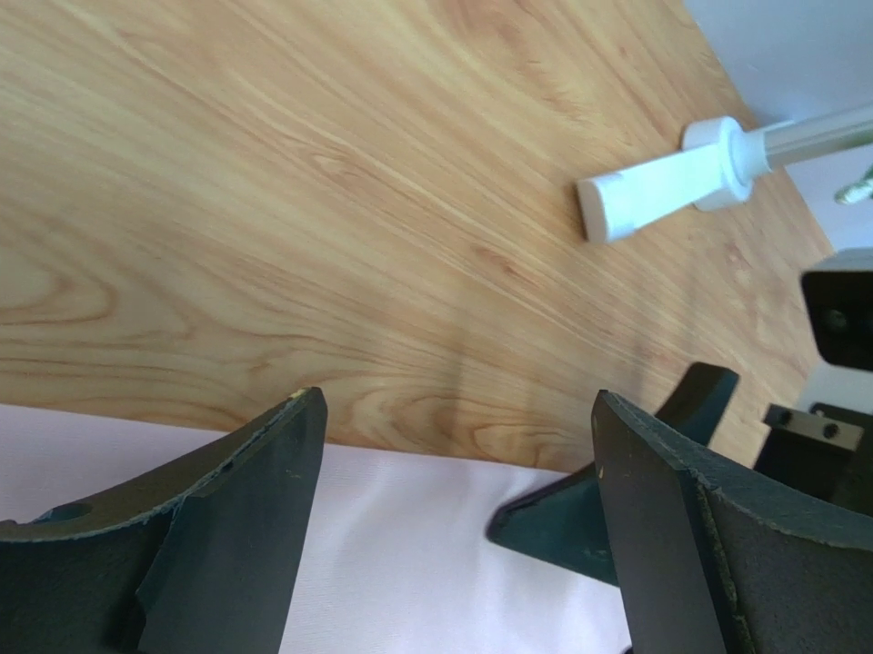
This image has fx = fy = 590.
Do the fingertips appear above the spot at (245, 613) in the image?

yes

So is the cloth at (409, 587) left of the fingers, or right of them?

left

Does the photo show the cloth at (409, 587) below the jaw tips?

yes

